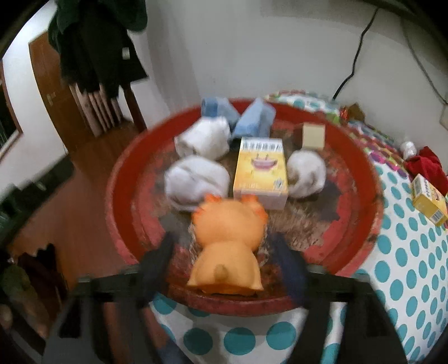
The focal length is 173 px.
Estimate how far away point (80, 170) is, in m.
1.472
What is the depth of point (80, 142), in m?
2.020
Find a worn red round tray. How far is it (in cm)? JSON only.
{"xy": [126, 179], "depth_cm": 20.0}
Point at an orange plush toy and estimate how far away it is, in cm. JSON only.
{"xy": [228, 246], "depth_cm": 10.5}
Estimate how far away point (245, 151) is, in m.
0.189
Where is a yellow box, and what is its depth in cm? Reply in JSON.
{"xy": [260, 168], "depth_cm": 16.9}
